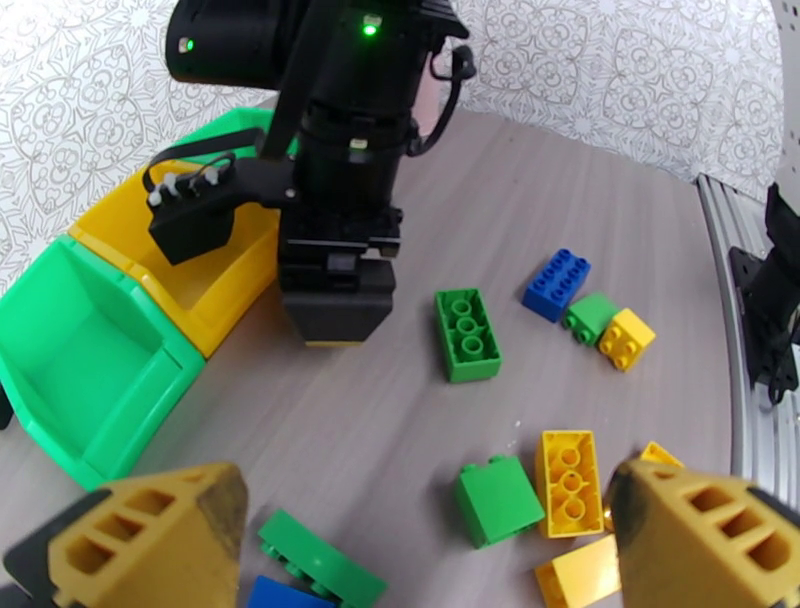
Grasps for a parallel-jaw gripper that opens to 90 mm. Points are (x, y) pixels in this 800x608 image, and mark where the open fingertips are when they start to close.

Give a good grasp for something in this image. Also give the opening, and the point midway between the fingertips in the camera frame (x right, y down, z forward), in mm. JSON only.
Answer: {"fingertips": [[559, 338], [603, 291]], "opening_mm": 71, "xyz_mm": [126, 17, 304]}

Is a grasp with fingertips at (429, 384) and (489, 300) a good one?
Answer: Yes

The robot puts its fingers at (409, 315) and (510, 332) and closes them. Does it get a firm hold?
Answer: No

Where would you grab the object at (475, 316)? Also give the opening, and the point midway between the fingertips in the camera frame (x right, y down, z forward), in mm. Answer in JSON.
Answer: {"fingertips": [[425, 343], [500, 335]], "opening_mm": 54, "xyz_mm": [30, 33, 285]}

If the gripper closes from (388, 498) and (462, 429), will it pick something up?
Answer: No

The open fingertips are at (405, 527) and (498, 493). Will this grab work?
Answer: No

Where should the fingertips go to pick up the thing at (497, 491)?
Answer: [[442, 475], [542, 533]]

